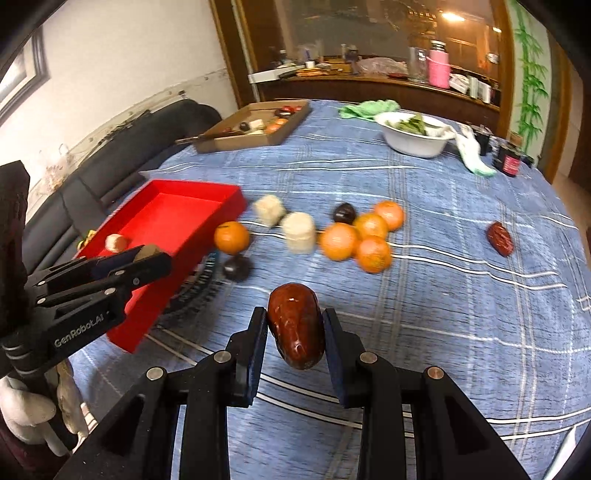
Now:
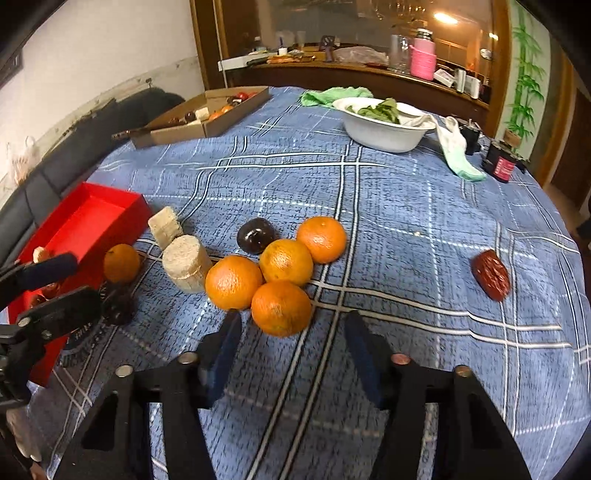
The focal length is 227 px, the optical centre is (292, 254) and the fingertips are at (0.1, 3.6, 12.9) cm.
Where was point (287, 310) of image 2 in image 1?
[382, 250]
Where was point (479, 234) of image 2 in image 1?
[489, 212]
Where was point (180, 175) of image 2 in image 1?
[262, 174]
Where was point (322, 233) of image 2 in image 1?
[390, 210]
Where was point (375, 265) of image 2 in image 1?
[423, 231]
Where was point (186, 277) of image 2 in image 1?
[304, 238]
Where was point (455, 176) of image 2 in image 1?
[471, 173]
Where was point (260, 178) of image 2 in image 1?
[331, 177]
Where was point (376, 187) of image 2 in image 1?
[416, 183]
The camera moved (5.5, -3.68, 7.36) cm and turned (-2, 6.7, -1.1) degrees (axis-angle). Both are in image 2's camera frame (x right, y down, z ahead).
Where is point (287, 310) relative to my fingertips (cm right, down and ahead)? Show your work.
Match in image 1: (382, 250)
Lens distortion: small
Corrected for the turn = (382, 250) rotated by (2, -6.7, 1.1) degrees = (353, 244)
Shift in x = 353 − 287 = 66 px
Pixels from centre = 353 − 292 = 61 px
Depth = (focal length × move right − pixels from centre × move ahead) ÷ shift = (227 × 5.5 − 61 × 7.36) ÷ 66 = (1248.5 − 448.96) ÷ 66 = 799.54 ÷ 66 = 12.1 cm
Right of the camera = (x − centre x) × depth ÷ focal length = (287 − 292) × 12.1 ÷ 227 = -0.3 cm
Down from the camera = (y − centre y) × depth ÷ focal length = (310 − 254) × 12.1 ÷ 227 = 3.0 cm
Offset = (right, down, depth) − fingertips = (-0.3, 3.0, 12.1) − (0.1, 3.6, 12.9) = (-0.4, -0.6, -0.8) cm
If I closed now, would that point be between the fingertips? yes
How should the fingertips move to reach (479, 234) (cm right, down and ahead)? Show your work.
Match in image 1: (489, 212)
Lens distortion: too large to triangulate
Estimated depth ≈ 15.0 cm
Right of the camera ≈ 16.6 cm
Down from the camera ≈ -1.8 cm
Offset = (right, down, depth) − fingertips = (16.6, -1.8, 15.0) − (0.1, 3.6, 12.9) = (16.5, -5.4, 2.1) cm
If I closed now, would that point be between the fingertips? no
